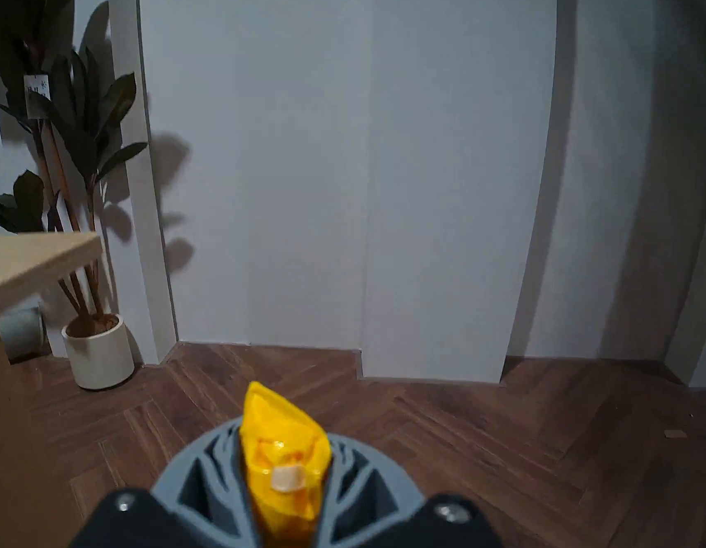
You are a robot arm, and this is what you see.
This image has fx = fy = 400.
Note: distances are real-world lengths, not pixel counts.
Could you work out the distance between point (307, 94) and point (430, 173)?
approximately 0.49 meters

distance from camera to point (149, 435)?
approximately 1.07 meters

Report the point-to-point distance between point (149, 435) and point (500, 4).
approximately 1.58 meters

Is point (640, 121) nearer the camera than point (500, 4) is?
no

